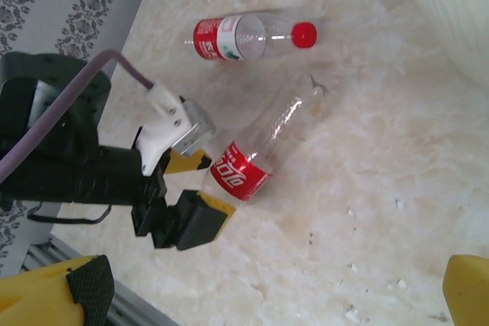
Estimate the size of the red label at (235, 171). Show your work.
Physical size ≈ 5.6 cm
Edges: (220, 158), (257, 190)
Apparent size = √((257 - 220)² + (190 - 158)²) = 49 px
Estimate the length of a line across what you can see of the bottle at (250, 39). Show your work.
Physical size ≈ 6.1 cm
Edges: (250, 13), (250, 59)
Apparent size = 59 - 13 = 46 px
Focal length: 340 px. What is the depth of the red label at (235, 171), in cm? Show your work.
Distance from the camera = focal length · physical size / apparent size = 340 · 5.6 / 49 = 38.9 cm
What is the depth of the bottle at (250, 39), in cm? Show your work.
Distance from the camera = focal length · physical size / apparent size = 340 · 6.1 / 46 = 45.1 cm
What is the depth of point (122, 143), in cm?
63.8
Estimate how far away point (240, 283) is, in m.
0.403
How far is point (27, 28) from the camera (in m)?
0.668
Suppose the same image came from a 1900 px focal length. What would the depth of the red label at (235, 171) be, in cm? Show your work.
Distance from the camera = focal length · physical size / apparent size = 1900 · 5.6 / 49 = 217.1 cm
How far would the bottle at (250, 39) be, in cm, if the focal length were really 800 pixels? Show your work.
Distance from the camera = focal length · physical size / apparent size = 800 · 6.1 / 46 = 106.1 cm
